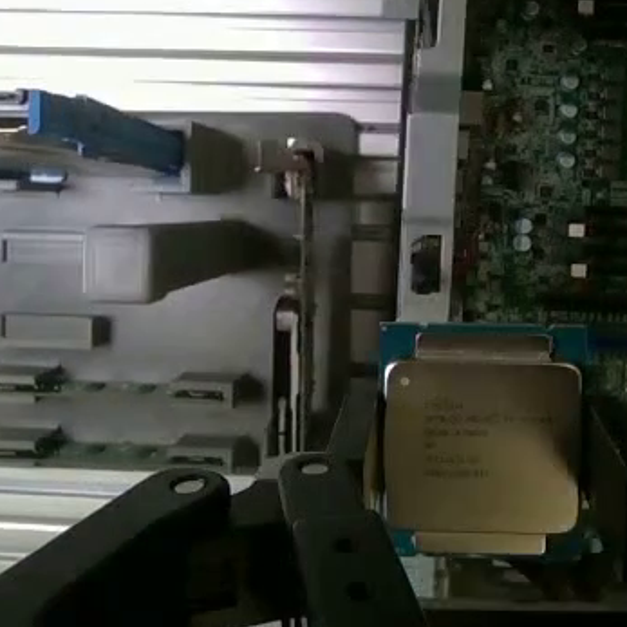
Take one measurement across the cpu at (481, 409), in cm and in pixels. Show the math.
Actual size: about 4.4 cm
Opposite edges: (478, 553), (483, 325)
Size in pixels = sqrt((483 - 478)^2 + (553 - 325)^2) = 228 px
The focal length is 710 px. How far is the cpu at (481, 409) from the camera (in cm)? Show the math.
Depth = focal length * actual size / size in pixels = 710 * 4.4 / 228 = 13.7 cm
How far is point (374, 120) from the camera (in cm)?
40.7
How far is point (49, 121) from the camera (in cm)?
25.1
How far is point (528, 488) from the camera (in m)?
0.14
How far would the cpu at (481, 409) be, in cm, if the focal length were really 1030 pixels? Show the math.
Depth = focal length * actual size / size in pixels = 1030 * 4.4 / 228 = 19.9 cm
